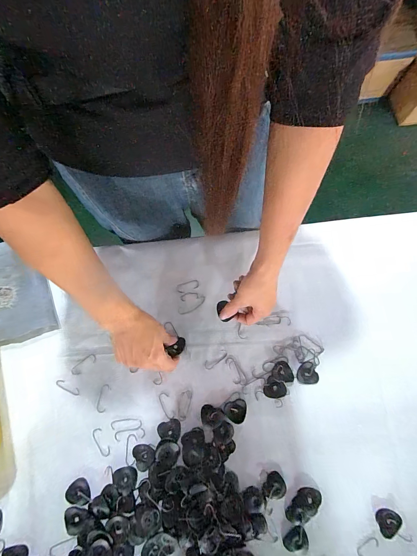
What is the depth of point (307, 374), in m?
0.464
